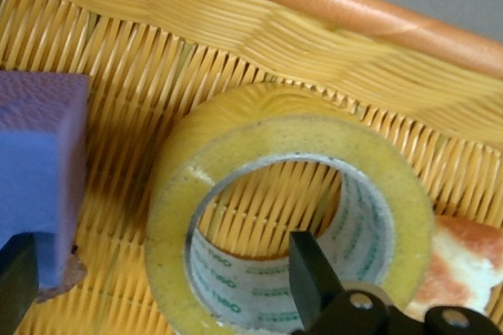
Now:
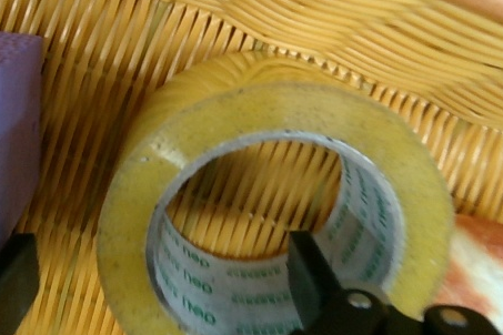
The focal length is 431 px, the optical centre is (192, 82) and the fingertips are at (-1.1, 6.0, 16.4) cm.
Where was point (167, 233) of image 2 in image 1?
[195, 238]
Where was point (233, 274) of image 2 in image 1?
[252, 272]
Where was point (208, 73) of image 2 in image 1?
[229, 104]
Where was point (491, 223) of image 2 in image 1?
[469, 222]
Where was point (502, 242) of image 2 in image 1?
[477, 238]
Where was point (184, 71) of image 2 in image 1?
[207, 101]
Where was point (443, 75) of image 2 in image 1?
[423, 102]
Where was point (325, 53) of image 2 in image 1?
[325, 83]
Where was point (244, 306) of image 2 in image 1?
[263, 298]
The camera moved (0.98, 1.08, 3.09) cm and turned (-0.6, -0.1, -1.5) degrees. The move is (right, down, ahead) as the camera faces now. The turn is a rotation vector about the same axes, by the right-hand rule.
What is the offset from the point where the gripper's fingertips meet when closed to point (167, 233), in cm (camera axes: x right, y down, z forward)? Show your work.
Match in image 1: (195, 238)
Lens distortion: small
Without the rotation = (195, 238) rotated by (0.6, 0.1, 1.5) degrees = (192, 233)
Shift in x = 192 − 167 = 25 px
Pixels from centre = 192 − 192 = 0 px
Depth = (focal length × move right − pixels from centre × move ahead) / shift = (431 × 0.98 − 0 × 3.09) / 25 = (422.38 − 0) / 25 = 422.38 / 25 = 16.9 cm
Right of the camera = (x − centre x) × depth / focal length = (167 − 192) × 16.9 / 431 = -1.0 cm
Down from the camera = (y − centre y) × depth / focal length = (233 − 82) × 16.9 / 431 = 5.9 cm
From the fingertips = (right, down, depth) − fingertips = (-1.0, 5.9, 16.9) − (-1.1, 6.0, 16.4) = (0.1, -0.1, 0.5) cm
Between the fingers? maybe
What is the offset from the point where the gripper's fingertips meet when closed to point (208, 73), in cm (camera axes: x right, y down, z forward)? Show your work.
Match in image 1: (229, 104)
Lens distortion: small
Without the rotation = (229, 104) rotated by (0.6, 0.1, 1.5) degrees = (229, 100)
Shift in y = 100 − 73 = 27 px
Pixels from centre = 100 − 82 = 18 px
Depth = (focal length × move down − pixels from centre × move ahead) / shift = (431 × 1.08 − 18 × 3.09) / 27 = (465.48 − 55.62) / 27 = 409.86 / 27 = 15.2 cm
Right of the camera = (x − centre x) × depth / focal length = (208 − 192) × 15.2 / 431 = 0.6 cm
Down from the camera = (y − centre y) × depth / focal length = (73 − 82) × 15.2 / 431 = -0.3 cm
From the fingertips = (right, down, depth) − fingertips = (0.6, -0.3, 15.2) − (-1.1, 6.0, 16.4) = (1.7, -6.3, -1.2) cm
Between the fingers? no
